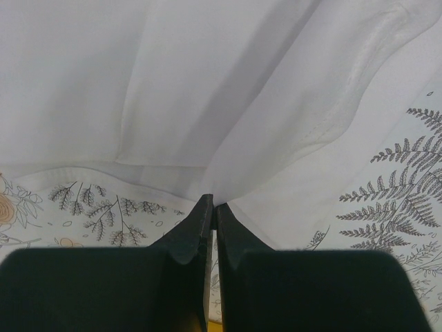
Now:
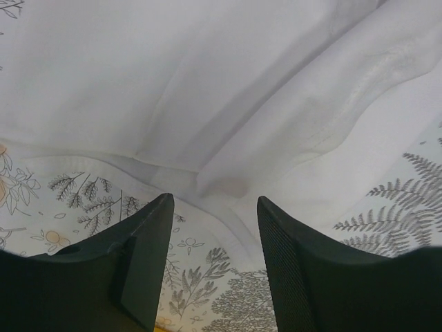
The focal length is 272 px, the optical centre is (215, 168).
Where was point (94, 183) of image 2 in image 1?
[89, 190]
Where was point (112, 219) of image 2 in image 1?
[115, 220]
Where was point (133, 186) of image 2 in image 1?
[126, 187]
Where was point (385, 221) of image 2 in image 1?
[398, 186]
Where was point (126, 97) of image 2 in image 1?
[95, 102]
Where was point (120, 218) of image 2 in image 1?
[122, 219]
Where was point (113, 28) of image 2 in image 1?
[64, 33]
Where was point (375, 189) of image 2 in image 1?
[381, 153]
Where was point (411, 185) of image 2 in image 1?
[424, 142]
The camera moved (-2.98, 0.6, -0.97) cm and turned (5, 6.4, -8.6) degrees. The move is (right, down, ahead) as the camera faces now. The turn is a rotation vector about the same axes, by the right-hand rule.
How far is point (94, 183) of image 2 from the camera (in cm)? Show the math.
Same point in image 1: (89, 190)
Lens distortion: small
Without the rotation = (89, 190) rotated by (-5, -6.4, 8.6) degrees = (45, 193)
Parallax in x = 45 - 94 = -49 px
Pixels from centre = 45 - 215 = -170 px
Depth = (focal length · move right - pixels from centre · move ahead) / parallax = (272 · (-2.98) - (-170) · (-0.97)) / (-49) = (-810.56 - 164.9) / (-49) = -975.46 / (-49) = 19.9 cm
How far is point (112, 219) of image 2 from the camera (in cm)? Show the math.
Same point in image 1: (115, 220)
Lens distortion: small
Without the rotation = (115, 220) rotated by (-5, -6.4, 8.6) degrees = (67, 229)
Parallax in x = 67 - 112 = -45 px
Pixels from centre = 67 - 215 = -148 px
Depth = (focal length · move right - pixels from centre · move ahead) / parallax = (272 · (-2.98) - (-148) · (-0.97)) / (-45) = (-810.56 - 143.56) / (-45) = -954.12 / (-45) = 21.2 cm
